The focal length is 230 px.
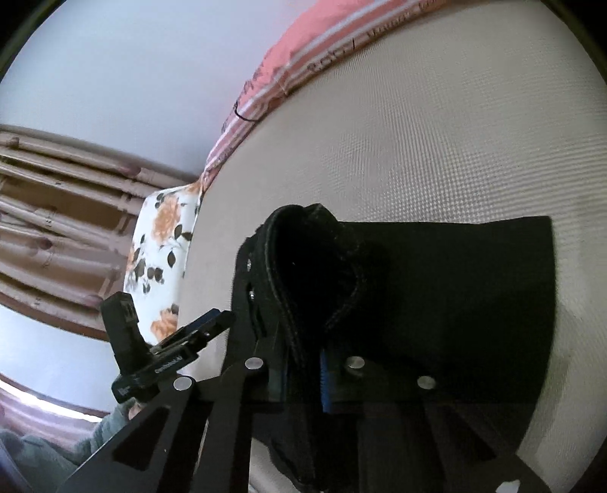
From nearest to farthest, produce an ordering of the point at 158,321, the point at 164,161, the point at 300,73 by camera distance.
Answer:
the point at 300,73 → the point at 158,321 → the point at 164,161

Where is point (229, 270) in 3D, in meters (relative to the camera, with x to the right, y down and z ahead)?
(-0.120, 0.021, 0.370)

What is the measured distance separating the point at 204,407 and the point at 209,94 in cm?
77.7

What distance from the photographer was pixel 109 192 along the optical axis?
0.819 meters

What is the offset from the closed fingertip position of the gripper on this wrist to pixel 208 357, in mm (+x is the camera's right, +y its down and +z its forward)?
(-168, 144, 236)

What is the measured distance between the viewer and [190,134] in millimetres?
757

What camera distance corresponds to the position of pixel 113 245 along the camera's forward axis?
0.883 metres

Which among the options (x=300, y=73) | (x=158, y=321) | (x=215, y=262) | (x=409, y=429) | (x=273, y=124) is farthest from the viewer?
(x=158, y=321)

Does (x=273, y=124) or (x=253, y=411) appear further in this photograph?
(x=273, y=124)

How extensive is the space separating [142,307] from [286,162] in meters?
0.766

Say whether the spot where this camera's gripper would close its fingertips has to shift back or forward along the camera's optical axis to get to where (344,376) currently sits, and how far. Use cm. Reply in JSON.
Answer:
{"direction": "back", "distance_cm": 5.9}

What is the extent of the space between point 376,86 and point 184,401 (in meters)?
0.295

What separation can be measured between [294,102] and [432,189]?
313mm

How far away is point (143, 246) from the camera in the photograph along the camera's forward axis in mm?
751

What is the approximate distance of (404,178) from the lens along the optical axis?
154mm

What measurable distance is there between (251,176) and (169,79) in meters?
0.514

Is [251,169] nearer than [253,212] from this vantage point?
No

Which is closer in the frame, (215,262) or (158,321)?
(215,262)

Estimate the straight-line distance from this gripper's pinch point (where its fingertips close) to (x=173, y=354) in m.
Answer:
0.146

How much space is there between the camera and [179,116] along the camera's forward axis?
0.651 m

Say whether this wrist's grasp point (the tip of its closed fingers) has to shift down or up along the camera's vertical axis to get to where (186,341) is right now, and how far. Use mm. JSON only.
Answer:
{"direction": "down", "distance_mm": 45}

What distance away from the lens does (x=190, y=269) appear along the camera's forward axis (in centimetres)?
61.2

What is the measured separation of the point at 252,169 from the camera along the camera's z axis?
397 millimetres

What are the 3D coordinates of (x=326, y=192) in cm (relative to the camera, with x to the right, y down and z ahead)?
(2.4, -6.2, 21.9)

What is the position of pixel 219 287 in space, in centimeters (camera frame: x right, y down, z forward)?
(-14.5, 5.3, 38.9)

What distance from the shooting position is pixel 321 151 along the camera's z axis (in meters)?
0.243
